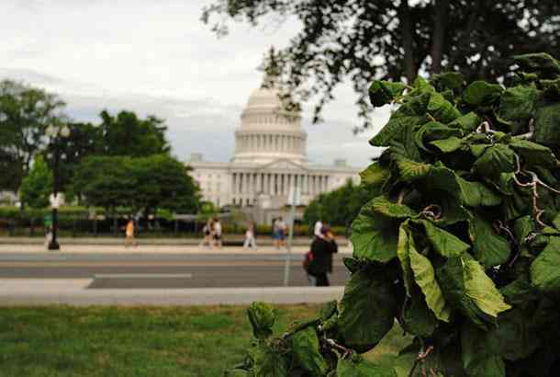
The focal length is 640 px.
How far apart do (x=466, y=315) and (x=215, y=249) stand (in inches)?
1168

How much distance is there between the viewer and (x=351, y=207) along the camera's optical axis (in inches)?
1718

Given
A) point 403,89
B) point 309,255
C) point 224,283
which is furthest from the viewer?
point 224,283

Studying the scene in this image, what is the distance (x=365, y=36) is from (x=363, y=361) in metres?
15.2

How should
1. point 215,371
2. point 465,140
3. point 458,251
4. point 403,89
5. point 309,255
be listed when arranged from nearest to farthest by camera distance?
point 458,251
point 465,140
point 403,89
point 215,371
point 309,255

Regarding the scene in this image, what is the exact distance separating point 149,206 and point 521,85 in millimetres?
41140

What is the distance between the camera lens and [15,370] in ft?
22.6

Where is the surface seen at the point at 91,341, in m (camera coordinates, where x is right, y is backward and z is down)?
(-2.48, -8.47, 2.01)

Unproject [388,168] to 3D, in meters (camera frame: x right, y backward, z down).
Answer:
(0.26, -1.54, -0.05)

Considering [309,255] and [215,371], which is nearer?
[215,371]

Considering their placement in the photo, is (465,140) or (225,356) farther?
(225,356)

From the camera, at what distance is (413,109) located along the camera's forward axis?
1684 millimetres

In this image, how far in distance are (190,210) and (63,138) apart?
14.5 metres

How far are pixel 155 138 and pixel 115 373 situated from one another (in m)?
73.9

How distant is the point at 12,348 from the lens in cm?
786

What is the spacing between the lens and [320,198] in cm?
5397

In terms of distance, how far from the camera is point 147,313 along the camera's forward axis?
35.5 ft

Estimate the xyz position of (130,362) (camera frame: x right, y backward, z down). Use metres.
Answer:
(-1.71, -7.40, 2.00)

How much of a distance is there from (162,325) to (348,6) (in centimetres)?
934

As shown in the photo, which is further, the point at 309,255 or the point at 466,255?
the point at 309,255

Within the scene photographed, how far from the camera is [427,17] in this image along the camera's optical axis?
15719 mm

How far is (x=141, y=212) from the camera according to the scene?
4753 cm

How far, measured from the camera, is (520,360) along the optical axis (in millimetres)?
1563
